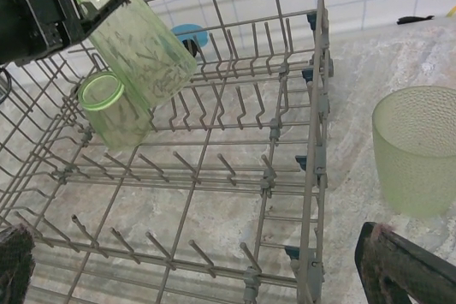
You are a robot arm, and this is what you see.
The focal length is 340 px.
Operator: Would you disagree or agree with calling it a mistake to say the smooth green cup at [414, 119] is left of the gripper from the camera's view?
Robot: agree
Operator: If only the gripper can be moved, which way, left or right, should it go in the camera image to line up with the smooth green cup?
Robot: right
